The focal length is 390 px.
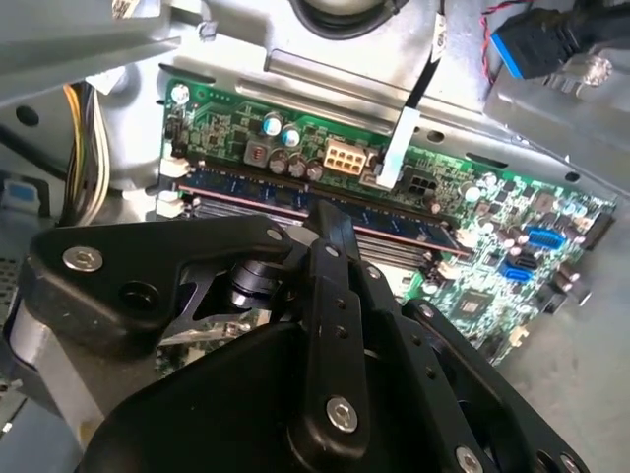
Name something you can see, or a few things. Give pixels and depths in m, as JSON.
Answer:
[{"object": "ram", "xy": [256, 189], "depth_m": 0.175}]

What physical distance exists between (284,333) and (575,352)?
0.22 meters

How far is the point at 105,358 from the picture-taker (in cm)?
6.6

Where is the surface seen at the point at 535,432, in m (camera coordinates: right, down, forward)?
(0.047, 0.042, 0.082)

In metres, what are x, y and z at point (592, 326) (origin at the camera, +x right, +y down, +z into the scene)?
(0.158, 0.052, 0.219)

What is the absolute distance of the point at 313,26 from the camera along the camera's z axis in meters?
0.17

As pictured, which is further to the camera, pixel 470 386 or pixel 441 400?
pixel 470 386

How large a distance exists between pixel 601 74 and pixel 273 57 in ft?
0.42

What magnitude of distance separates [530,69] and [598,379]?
17.1 centimetres

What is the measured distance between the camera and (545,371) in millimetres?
243

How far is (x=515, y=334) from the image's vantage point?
260 mm

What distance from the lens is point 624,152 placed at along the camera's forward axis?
0.11 meters

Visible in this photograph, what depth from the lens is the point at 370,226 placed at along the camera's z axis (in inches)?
7.00

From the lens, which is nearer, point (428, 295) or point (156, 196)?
point (156, 196)

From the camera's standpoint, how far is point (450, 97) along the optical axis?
7.71 inches

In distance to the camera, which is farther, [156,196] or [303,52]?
[156,196]

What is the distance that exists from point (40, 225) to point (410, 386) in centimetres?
21.3

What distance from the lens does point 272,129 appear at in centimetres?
17.6
